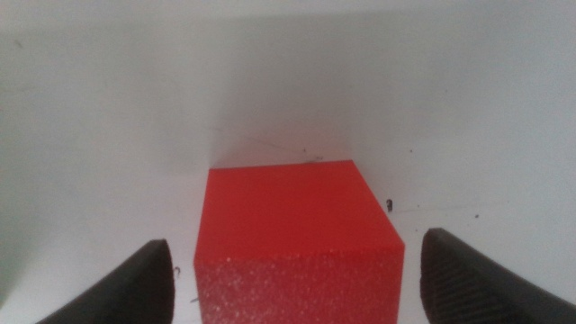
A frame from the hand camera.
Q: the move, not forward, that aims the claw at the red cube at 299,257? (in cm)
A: left 0.1 cm and up 1.8 cm
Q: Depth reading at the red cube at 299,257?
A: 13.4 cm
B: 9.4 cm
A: B
